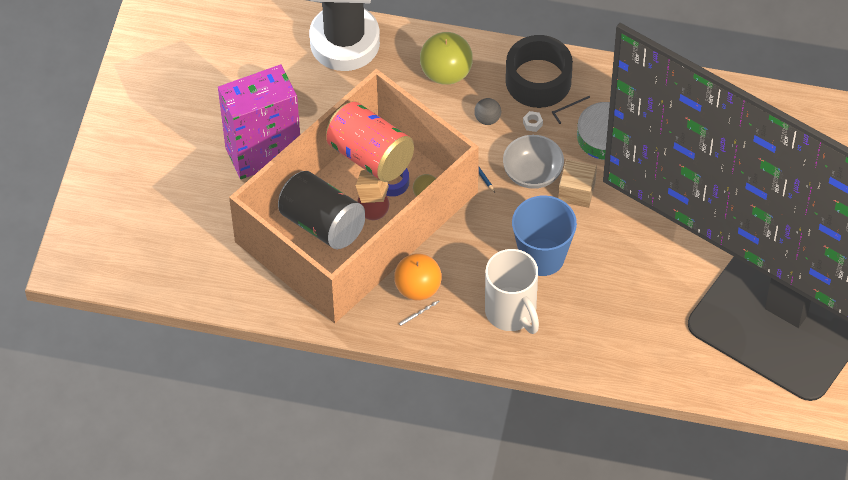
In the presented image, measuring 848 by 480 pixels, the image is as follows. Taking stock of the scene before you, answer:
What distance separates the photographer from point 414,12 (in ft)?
16.734

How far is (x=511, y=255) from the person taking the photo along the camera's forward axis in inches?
150.07

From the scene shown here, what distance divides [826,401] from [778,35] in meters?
1.416

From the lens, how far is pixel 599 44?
505.9cm

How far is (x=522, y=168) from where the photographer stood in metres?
3.991

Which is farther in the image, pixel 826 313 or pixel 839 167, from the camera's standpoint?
pixel 826 313

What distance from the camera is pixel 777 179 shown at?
356.9cm

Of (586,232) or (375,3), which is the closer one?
(586,232)

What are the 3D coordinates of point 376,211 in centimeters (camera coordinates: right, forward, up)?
(-6.8, 391.4, 4.1)

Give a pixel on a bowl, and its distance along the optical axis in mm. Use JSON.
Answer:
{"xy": [533, 161], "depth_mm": 3997}

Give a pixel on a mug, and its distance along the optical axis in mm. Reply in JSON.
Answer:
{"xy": [512, 291], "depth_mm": 3882}

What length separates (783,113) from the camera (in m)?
3.459

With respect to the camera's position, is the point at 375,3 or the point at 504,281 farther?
the point at 375,3

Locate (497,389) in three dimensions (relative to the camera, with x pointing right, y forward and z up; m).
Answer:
(0.126, 4.679, -0.256)

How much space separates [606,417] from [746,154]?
3.807 ft

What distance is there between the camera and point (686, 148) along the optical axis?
3648mm

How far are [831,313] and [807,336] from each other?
0.052 metres

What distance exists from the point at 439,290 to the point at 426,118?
248mm

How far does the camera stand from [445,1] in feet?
16.777
